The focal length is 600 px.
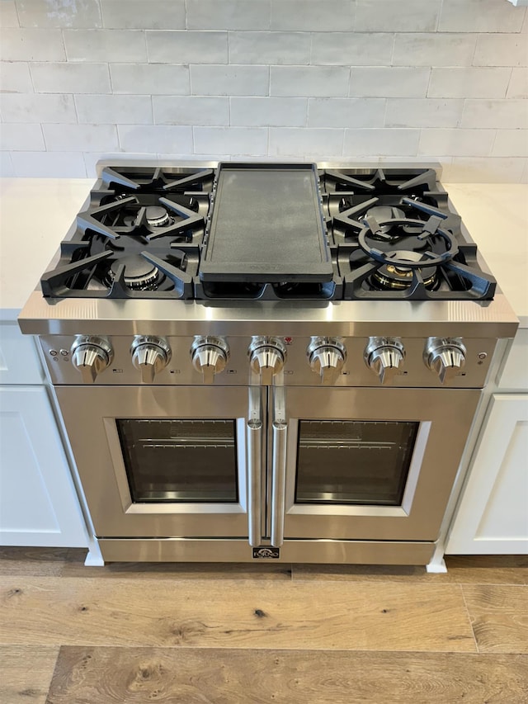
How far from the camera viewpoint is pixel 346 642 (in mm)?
1607

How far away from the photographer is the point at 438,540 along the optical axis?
1681 millimetres

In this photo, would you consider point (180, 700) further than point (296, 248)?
Yes

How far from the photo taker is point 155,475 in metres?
1.53

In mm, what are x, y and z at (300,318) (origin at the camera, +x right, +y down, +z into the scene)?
(71, -66, 1159)

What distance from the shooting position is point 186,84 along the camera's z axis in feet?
5.19

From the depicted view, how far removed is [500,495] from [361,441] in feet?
1.45

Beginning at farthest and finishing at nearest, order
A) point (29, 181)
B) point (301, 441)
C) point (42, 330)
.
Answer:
point (29, 181) → point (301, 441) → point (42, 330)

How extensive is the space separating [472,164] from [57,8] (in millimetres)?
1170

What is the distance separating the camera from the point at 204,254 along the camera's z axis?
4.07 feet

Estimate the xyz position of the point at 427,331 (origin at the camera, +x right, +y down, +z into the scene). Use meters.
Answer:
(0.32, -0.04, 1.18)

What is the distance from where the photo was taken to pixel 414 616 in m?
1.67

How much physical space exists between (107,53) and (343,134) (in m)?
0.66

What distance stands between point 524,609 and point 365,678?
20.2 inches

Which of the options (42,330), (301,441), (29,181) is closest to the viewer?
(42,330)

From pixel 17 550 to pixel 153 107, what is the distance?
137 cm

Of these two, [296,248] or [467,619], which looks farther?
[467,619]

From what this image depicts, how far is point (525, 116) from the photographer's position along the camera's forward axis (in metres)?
1.61

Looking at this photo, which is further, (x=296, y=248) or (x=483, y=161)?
(x=483, y=161)

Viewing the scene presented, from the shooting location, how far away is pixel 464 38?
1505 millimetres

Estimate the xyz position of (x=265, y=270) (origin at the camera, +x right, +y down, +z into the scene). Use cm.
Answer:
(0, -16, 118)

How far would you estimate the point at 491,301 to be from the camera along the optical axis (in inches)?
47.7

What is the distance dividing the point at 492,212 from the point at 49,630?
5.38 feet
